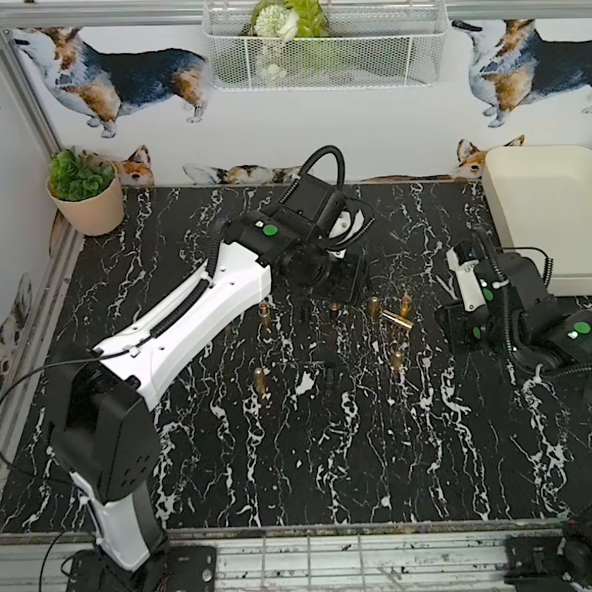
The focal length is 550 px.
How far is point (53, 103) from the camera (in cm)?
109.5
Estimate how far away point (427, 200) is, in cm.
121.6
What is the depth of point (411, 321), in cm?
100.4
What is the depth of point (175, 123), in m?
1.14
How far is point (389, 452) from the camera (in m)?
0.86
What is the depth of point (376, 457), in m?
0.86
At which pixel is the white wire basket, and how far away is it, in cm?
(270, 40), 85.9 cm
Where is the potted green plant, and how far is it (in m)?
(86, 186), 1.051 m
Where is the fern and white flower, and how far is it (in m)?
(289, 20), 0.829 m
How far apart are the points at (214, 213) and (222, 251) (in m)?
0.64
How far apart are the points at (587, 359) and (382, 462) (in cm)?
42.6
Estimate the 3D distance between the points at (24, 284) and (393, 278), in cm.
72.1
